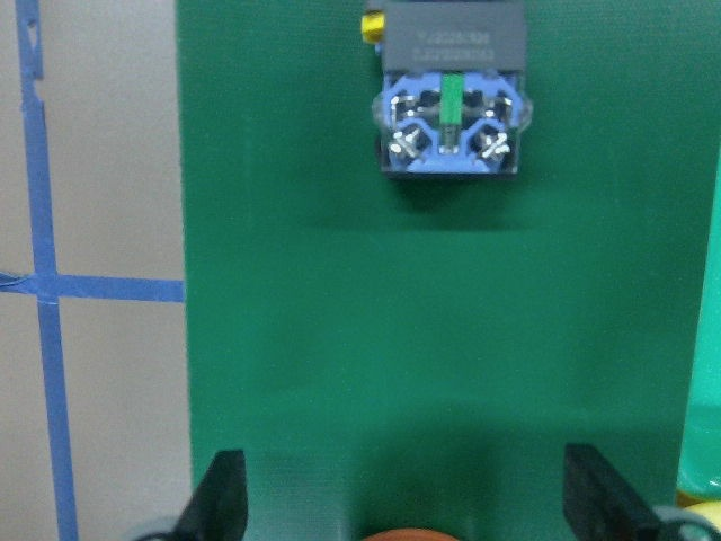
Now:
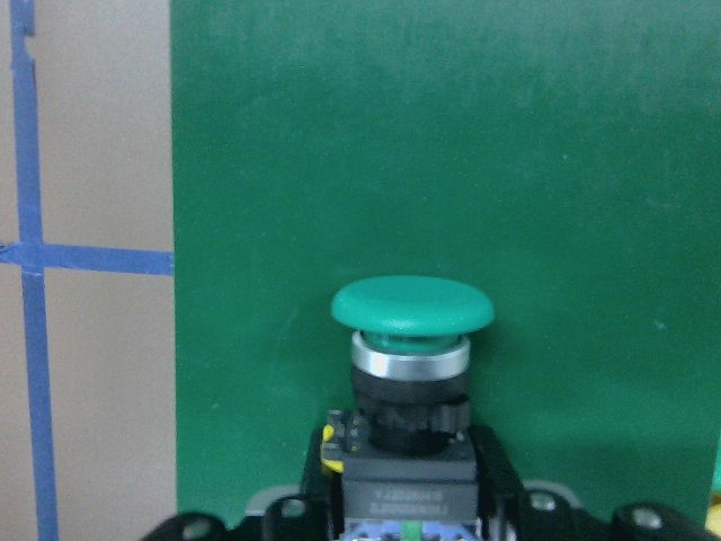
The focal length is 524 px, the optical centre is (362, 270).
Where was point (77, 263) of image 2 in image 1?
[90, 291]
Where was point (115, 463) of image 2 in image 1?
[131, 475]
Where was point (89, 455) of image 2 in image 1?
[106, 469]
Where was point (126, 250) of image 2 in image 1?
[137, 279]
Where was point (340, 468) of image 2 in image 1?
moved
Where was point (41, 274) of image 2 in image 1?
[56, 303]
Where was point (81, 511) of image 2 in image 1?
[100, 519]
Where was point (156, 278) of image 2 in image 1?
[167, 305]
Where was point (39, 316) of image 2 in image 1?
[56, 341]
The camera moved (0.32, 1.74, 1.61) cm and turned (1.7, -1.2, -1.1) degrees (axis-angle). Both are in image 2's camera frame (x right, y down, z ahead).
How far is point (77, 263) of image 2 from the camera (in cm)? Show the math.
Same point in image 1: (90, 291)
Lens distortion: small
With the camera's turn undone = (90, 291) rotated by (-1.7, 1.2, 1.1) degrees = (103, 301)
Disparity in y = 301 - 263 = 38 px
Pixels from centre = 301 - 270 = 31 px
Depth = (focal length × move down - pixels from centre × move ahead) / disparity = (524 × 1.74 - 31 × 1.61) / 38 = (911.76 - 49.91) / 38 = 861.85 / 38 = 22.7 cm
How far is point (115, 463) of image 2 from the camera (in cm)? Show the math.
Same point in image 1: (131, 475)
Lens distortion: small
With the camera's turn undone = (131, 475) rotated by (-1.7, 1.2, 1.1) degrees = (137, 487)
Disparity in y = 487 - 463 = 24 px
Pixels from centre = 487 - 270 = 217 px
Depth = (focal length × move down - pixels from centre × move ahead) / disparity = (524 × 1.74 - 217 × 1.61) / 24 = (911.76 - 349.37) / 24 = 562.39 / 24 = 23.4 cm
